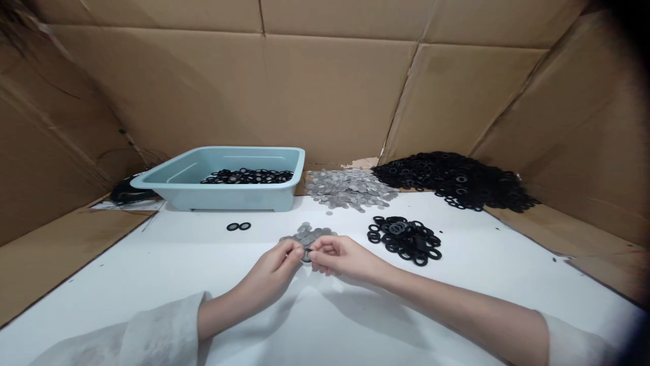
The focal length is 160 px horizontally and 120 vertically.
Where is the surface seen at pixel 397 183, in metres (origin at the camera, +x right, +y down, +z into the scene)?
(0.244, 0.014, 0.500)

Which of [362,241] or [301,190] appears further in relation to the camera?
[301,190]

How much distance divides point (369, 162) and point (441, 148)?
249mm

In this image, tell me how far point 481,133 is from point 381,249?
61.8 centimetres

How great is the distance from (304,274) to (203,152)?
0.47 metres

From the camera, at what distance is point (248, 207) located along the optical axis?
38.6cm

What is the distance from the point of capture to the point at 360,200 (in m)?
0.43

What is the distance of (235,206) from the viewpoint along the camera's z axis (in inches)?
15.17

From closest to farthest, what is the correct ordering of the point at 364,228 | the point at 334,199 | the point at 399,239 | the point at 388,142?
the point at 399,239 < the point at 364,228 < the point at 334,199 < the point at 388,142

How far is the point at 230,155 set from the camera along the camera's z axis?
0.50 meters

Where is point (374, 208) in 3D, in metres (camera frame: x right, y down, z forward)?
(0.143, 0.095, 0.408)

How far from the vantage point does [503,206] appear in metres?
0.42

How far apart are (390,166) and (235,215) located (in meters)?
0.51

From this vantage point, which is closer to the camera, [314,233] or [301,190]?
[314,233]

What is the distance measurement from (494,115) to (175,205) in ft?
3.12

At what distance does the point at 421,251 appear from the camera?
28.8 centimetres

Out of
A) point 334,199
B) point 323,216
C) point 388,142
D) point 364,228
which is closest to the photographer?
point 364,228

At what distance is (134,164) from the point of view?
1.657 feet

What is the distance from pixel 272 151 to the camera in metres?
0.49

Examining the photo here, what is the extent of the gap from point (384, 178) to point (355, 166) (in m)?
0.14

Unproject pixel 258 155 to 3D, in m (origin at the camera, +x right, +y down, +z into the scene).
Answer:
(-0.184, -0.101, 0.500)

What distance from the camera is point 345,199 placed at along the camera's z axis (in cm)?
43.3

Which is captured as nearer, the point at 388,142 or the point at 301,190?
the point at 301,190
